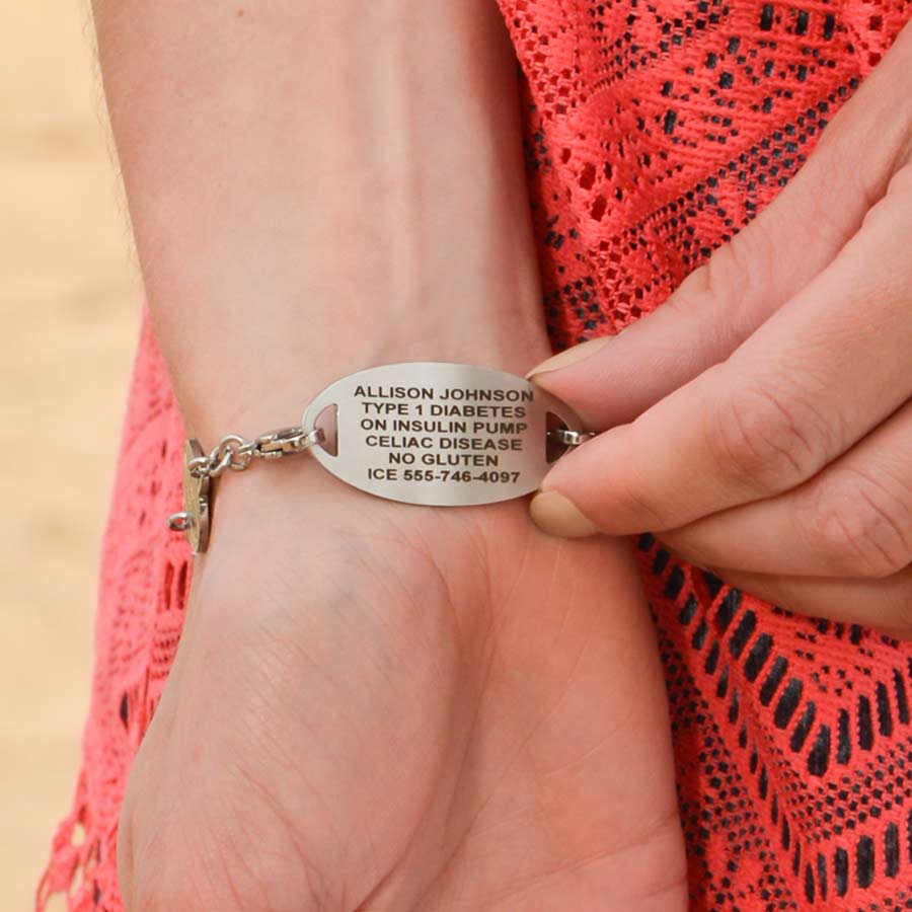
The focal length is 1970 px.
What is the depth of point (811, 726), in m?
0.300
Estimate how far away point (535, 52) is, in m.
0.306
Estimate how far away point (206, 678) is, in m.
0.291
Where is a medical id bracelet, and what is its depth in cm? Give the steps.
Position in the image: (405, 440)
Edge pixels: (183, 470), (576, 415)
Size in the image = √((576 − 183)² + (470 − 415)²) = 397 px
Actual size ≈ 6.1 cm
Depth = focal length × actual size ÷ size in the image = 1970 × 6.1 ÷ 397 = 30.3 cm
